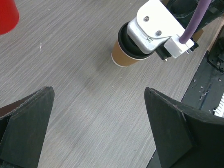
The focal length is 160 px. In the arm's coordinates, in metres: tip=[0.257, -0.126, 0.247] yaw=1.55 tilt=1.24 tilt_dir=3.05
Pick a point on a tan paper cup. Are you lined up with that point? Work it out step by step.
Tan paper cup: at (119, 54)
Going straight down, the gripper lands at: (77, 113)
Gap right in the image ≈ 0.082 m
Gap up in the image ≈ 0.128 m
Image right, in the arm's axes = (cos(yaw), sin(yaw)) = (cos(1.55), sin(1.55)) = (0.021, 1.000)
Image up, in the arm's axes = (-sin(yaw), cos(yaw)) = (-1.000, 0.021)
Move = gap right × image right + gap up × image up = 0.082 × (0.021, 1.000) + 0.128 × (-1.000, 0.021) = (-0.126, 0.085) m
Goal = tip + move = (0.257, -0.126) + (-0.126, 0.085) = (0.131, -0.041) m
Length of the move = √((-0.126)² + 0.085²) = 0.152 m
Lined up (within 0.02 m)? 0.152 ≥ 0.02, so no
